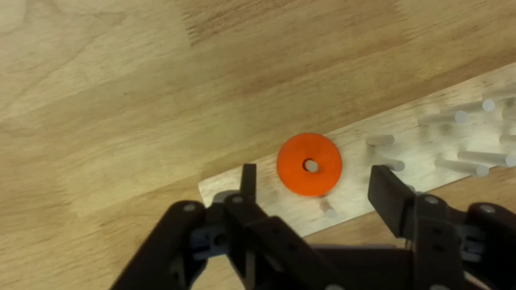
Prompt: If a robot mixed up left and right and fetched what it thought was the right one of the orange disk and the peg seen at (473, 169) in this image, which would it bring, the peg or the orange disk?
Response: the orange disk

Prompt: Which piece, right or left, would the peg land in if the picture were sliced top to bottom at a point between the orange disk and the peg?
Response: right

